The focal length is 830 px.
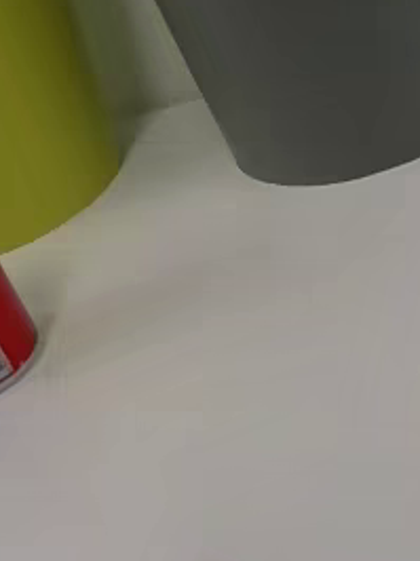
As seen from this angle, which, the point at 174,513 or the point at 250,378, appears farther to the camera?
the point at 250,378

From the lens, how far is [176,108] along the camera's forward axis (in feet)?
2.046

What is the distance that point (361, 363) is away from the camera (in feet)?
1.072

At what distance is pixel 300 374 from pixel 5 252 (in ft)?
0.810

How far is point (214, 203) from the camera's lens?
1.567ft

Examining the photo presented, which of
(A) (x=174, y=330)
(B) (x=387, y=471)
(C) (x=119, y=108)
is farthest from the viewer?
(C) (x=119, y=108)

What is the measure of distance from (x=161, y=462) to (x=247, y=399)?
0.130 ft

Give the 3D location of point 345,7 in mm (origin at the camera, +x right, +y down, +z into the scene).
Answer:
(65, -132, 383)

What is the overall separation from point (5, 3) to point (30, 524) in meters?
0.277

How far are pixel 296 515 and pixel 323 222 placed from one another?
0.175 meters

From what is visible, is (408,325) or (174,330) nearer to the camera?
(408,325)

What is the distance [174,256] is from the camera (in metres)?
0.444

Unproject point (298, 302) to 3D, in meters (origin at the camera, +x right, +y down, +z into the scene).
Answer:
(0.040, 0.009, 0.372)

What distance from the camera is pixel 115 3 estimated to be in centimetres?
59.3

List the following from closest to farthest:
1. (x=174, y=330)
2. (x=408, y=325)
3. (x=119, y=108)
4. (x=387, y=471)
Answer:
(x=387, y=471) < (x=408, y=325) < (x=174, y=330) < (x=119, y=108)

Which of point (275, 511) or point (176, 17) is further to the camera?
point (176, 17)

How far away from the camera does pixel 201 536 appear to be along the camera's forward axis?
290mm

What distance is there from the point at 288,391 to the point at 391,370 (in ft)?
0.135

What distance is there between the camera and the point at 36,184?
1.656 ft

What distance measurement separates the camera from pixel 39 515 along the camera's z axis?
0.327 meters

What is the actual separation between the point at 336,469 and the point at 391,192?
175mm

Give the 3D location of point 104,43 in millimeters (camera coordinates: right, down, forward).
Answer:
(-80, -179, 615)

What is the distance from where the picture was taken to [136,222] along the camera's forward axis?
0.491m
